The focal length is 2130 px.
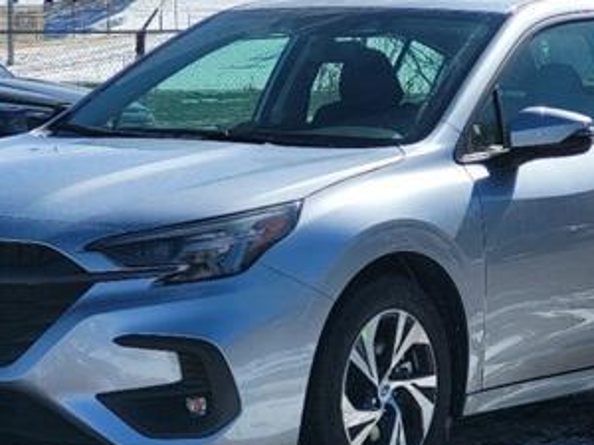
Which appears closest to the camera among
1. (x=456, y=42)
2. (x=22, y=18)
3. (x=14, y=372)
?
(x=14, y=372)

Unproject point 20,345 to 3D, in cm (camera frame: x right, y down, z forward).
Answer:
(-79, 35, 609)

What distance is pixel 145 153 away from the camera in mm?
6902

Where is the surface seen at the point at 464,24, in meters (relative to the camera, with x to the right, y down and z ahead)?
(0.58, -0.69, 7.38)

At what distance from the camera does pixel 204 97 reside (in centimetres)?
756

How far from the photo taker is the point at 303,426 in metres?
6.30

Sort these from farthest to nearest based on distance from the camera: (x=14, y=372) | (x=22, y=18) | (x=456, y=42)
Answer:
(x=22, y=18), (x=456, y=42), (x=14, y=372)

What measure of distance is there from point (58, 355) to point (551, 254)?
187cm

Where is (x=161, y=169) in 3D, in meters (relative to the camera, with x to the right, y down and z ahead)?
(-0.42, -0.17, 6.60)

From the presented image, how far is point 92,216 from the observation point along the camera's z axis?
20.3 ft

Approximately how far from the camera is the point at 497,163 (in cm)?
699

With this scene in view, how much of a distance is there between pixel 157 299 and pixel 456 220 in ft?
3.80

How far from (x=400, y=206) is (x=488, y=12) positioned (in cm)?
117

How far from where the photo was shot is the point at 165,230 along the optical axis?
6.12 m

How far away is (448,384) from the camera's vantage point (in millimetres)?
6768

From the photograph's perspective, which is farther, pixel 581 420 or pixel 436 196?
pixel 581 420

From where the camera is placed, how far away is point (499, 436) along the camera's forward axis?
25.5ft

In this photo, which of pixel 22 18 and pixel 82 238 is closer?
pixel 82 238

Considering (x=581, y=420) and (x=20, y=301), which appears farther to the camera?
(x=581, y=420)

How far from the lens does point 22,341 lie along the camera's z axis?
609 cm

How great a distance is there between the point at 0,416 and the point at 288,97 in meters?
1.75

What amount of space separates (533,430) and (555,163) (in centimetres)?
119

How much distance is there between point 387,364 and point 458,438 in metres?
1.32
